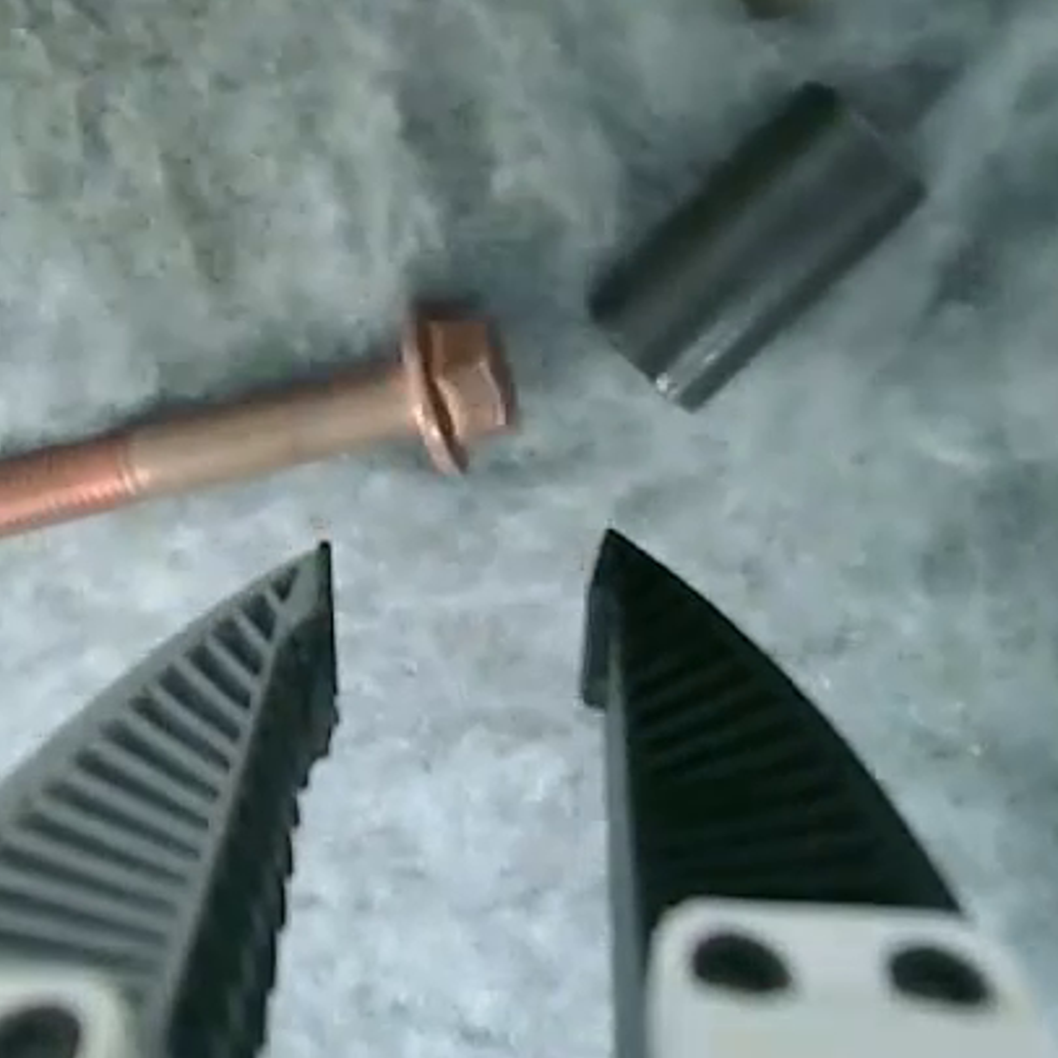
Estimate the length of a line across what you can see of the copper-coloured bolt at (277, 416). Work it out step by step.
Real span: about 6.2 cm
Endpoints: (36, 451), (508, 383)
Apparent span = sqrt((508 - 36)^2 + (451 - 383)^2) = 477 px
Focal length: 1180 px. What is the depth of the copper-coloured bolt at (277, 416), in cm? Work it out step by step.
Depth = focal length * real span / apparent span = 1180 * 6.2 / 477 = 15.3 cm
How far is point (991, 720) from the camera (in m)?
0.177
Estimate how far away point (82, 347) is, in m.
0.149
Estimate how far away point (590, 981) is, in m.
0.198
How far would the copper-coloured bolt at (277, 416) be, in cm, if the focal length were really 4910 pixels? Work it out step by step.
Depth = focal length * real span / apparent span = 4910 * 6.2 / 477 = 63.8 cm
